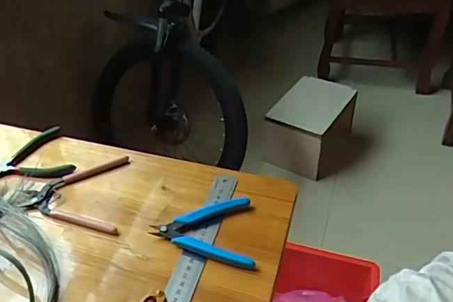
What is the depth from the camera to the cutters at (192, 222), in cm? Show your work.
Edge pixels: (151, 226), (255, 269)
Actual size parallel to the image plane ≈ 13.1 cm
Size in pixels = √((255 - 151)² + (269 - 226)²) = 113 px
Focal length ≈ 460 px
Depth = focal length · actual size / size in pixels = 460 · 13.1 / 113 = 53.3 cm
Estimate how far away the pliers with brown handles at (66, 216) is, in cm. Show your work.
Edge pixels: (22, 207), (129, 157)
Actual size parallel to the image plane ≈ 15.4 cm
Size in pixels = √((129 - 22)² + (207 - 157)²) = 118 px
Depth = focal length · actual size / size in pixels = 460 · 15.4 / 118 = 60.0 cm
